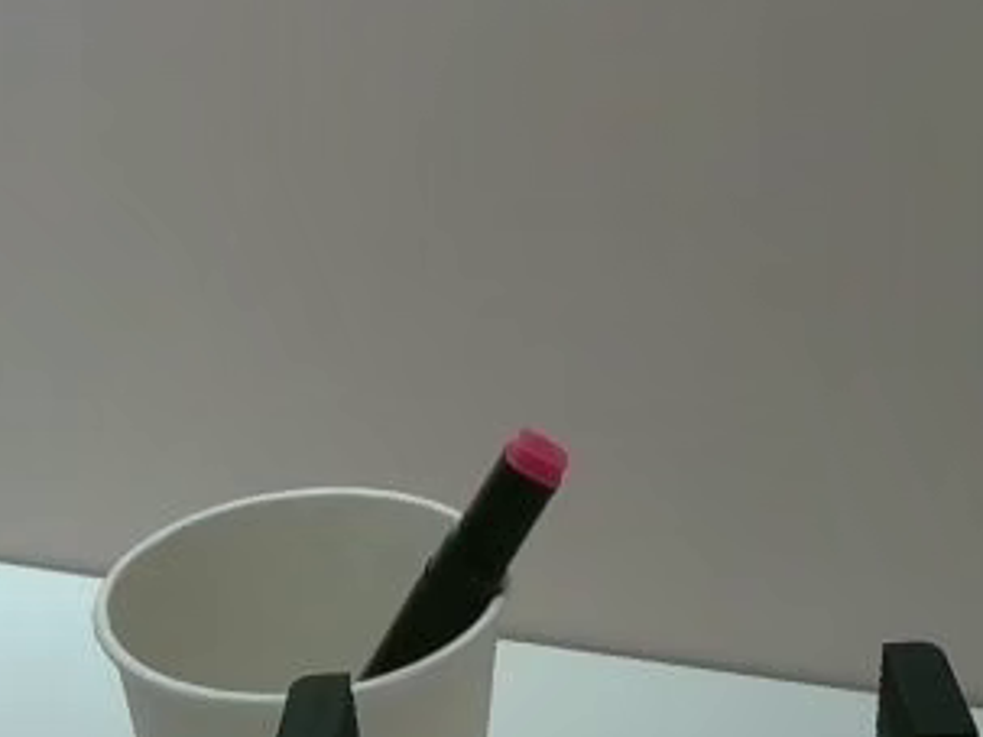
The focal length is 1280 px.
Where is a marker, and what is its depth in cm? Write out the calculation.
Location: (462, 576)
Opposite edges: (438, 545), (502, 589)
Size in pixels = sqrt((502 - 438)^2 + (589 - 545)^2) = 78 px
Physical size: about 1.6 cm
Distance from the camera = focal length * physical size / size in pixels = 1280 * 1.6 / 78 = 26.3 cm
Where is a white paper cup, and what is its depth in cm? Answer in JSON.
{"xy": [261, 592], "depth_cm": 30.9}
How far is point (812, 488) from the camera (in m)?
0.41
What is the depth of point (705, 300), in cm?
39.0
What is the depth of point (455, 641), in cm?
26.2
